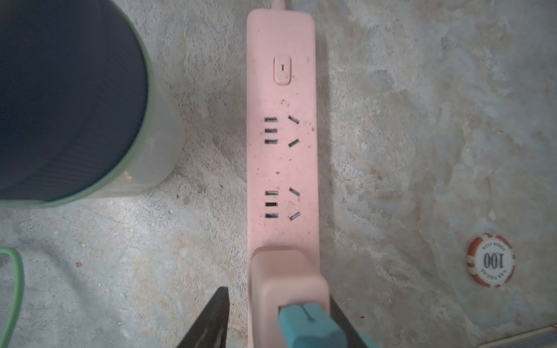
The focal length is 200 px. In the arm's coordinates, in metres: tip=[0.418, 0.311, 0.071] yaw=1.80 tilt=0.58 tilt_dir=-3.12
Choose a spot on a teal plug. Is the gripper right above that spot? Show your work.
Teal plug: pixel (310, 328)
Going straight down, the gripper lands at: (270, 296)
Gap right in the image ≈ 0.008 m
Gap up in the image ≈ 0.005 m, ignoring height (the point only appears below the landing spot because of the viewpoint)
Image right, in the arm's axes = (cos(yaw), sin(yaw)) = (cos(1.80), sin(1.80)) = (-0.227, 0.974)
Image up, in the arm's axes = (-sin(yaw), cos(yaw)) = (-0.974, -0.227)
Move = gap right × image right + gap up × image up = 0.008 × (-0.227, 0.974) + 0.005 × (-0.974, -0.227) = (-0.007, 0.007) m
Goal = tip + move = (0.418, 0.311) + (-0.007, 0.007) = (0.411, 0.318) m
Distance to move = √((-0.007)² + 0.007²) = 0.010 m
Lined up (within 0.02 m)? 0.010 < 0.02, so yes
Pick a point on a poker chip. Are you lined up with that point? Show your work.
Poker chip: pixel (491, 260)
Going straight down, the gripper lands at: (270, 296)
Gap right in the image ≈ 0.189 m
Gap up in the image ≈ 0.002 m
Image right, in the arm's axes = (cos(yaw), sin(yaw)) = (cos(1.80), sin(1.80)) = (-0.227, 0.974)
Image up, in the arm's axes = (-sin(yaw), cos(yaw)) = (-0.974, -0.227)
Move = gap right × image right + gap up × image up = 0.189 × (-0.227, 0.974) + 0.002 × (-0.974, -0.227) = (-0.045, 0.184) m
Goal = tip + move = (0.418, 0.311) + (-0.045, 0.184) = (0.373, 0.495) m
Distance to move = √((-0.045)² + 0.184²) = 0.189 m
Lined up (within 0.02 m)? 0.189 ≥ 0.02, so no
